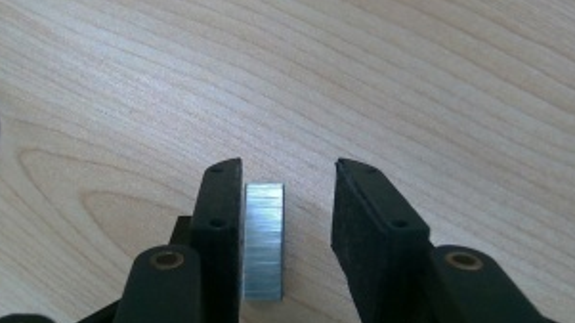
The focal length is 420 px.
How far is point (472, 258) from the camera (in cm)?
6.9
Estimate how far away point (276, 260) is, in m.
0.13
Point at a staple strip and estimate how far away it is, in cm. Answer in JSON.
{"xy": [262, 241], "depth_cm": 12.7}
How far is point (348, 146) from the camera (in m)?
0.14
